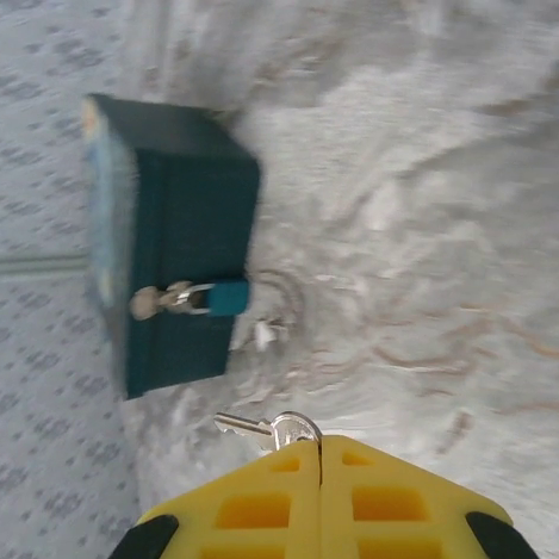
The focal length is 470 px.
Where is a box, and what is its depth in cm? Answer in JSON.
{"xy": [174, 184], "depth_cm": 24.3}
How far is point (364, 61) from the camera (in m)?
0.191
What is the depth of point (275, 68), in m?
0.249
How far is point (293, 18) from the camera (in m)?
0.230
